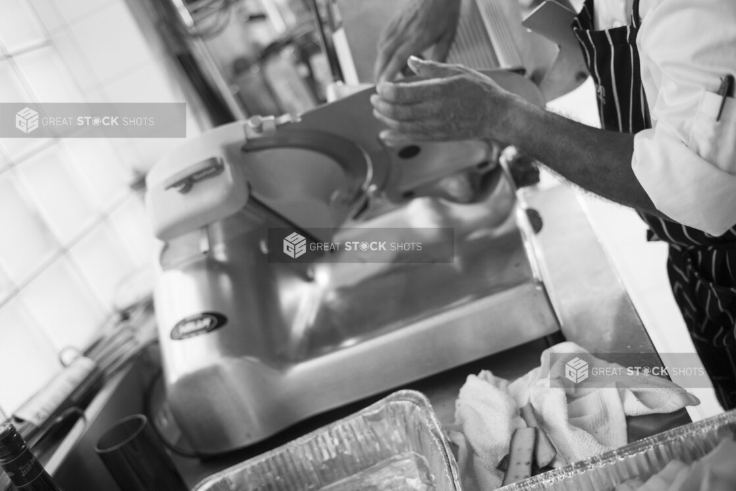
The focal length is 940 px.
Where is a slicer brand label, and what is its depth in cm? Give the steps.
Location: (198, 324)
Edge pixels: (172, 333), (226, 317)
Size in the image = sqrt((226 - 172)**2 + (333 - 317)**2) = 56 px
True size ~ 7.4 cm
Depth = focal length * true size / size in the image = 940 * 7.4 / 56 = 124.2 cm
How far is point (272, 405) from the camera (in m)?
1.210
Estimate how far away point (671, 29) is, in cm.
90.7
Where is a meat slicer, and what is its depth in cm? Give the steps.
Location: (326, 299)
Edge pixels: (158, 314), (523, 216)
Size in the image = sqrt((523 - 158)**2 + (314 - 216)**2) = 378 px
True size ~ 50.5 cm
Depth = focal length * true size / size in the image = 940 * 50.5 / 378 = 125.6 cm
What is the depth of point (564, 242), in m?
1.416
